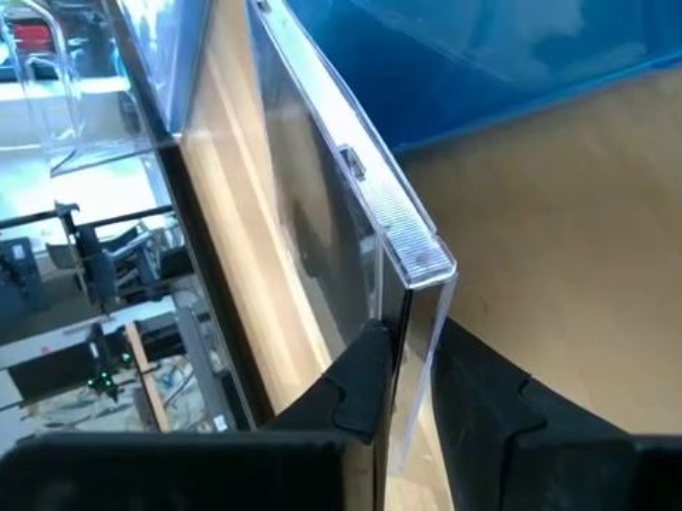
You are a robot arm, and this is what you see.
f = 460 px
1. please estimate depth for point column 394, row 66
15.6 cm.
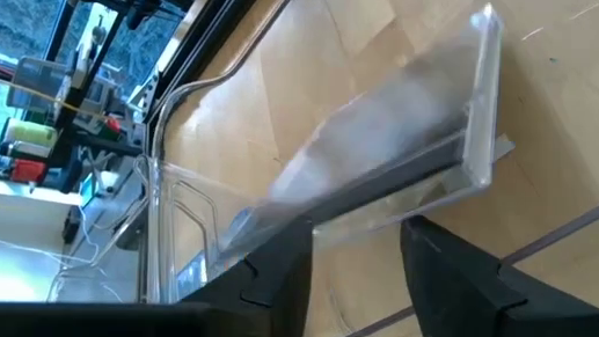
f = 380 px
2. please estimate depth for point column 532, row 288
6.2 cm.
